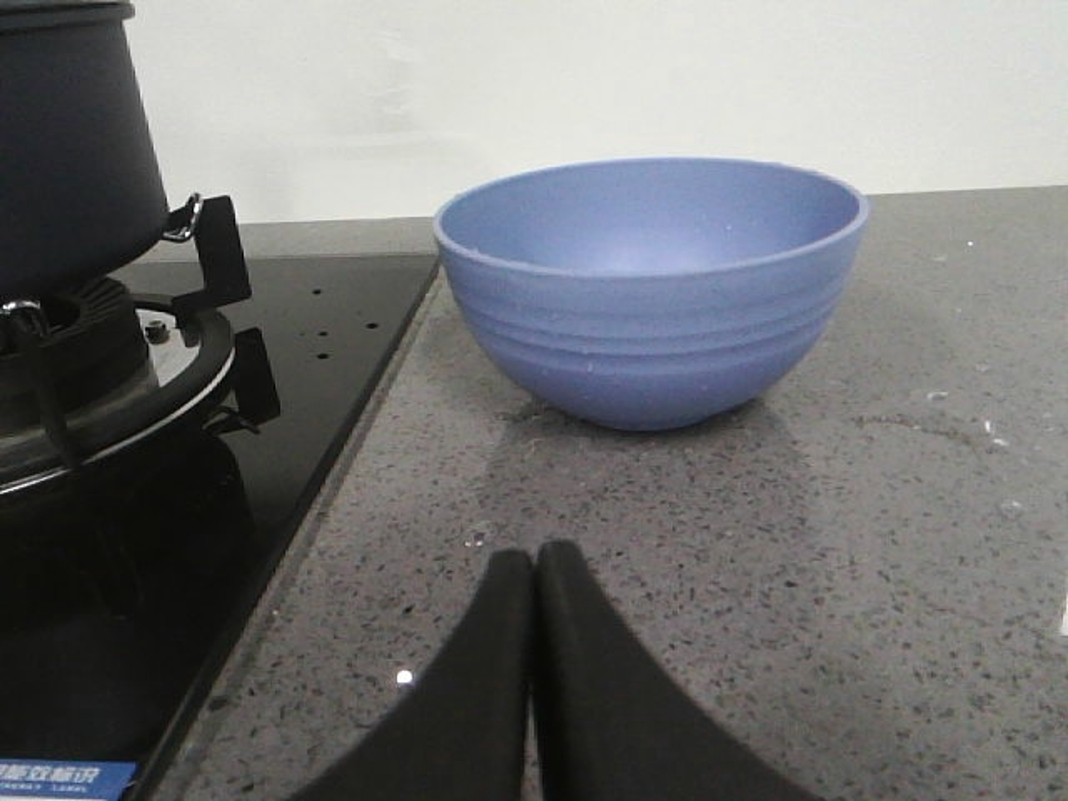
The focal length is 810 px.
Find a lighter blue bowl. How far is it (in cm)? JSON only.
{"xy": [646, 292], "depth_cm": 22.7}
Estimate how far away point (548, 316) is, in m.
0.242
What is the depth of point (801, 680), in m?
0.190
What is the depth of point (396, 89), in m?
0.540
